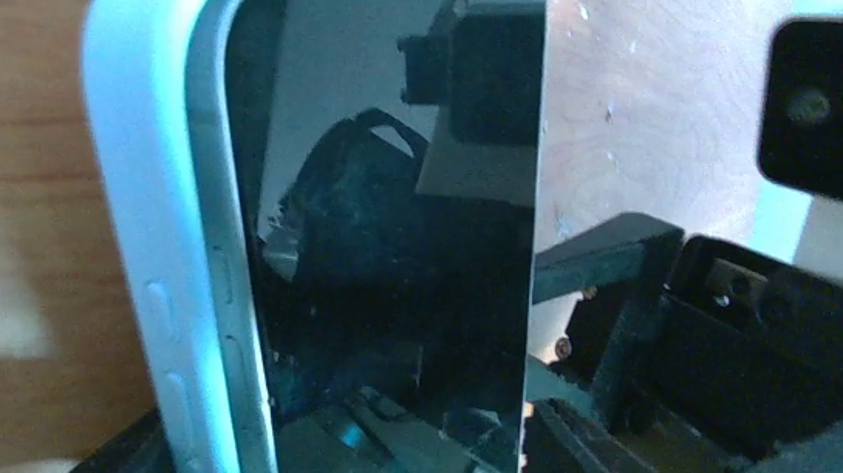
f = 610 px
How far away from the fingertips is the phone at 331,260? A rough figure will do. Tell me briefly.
About 4 centimetres from the phone at 331,260.

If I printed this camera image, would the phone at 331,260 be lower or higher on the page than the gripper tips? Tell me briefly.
In the camera image, the phone at 331,260 appears higher than the gripper tips.

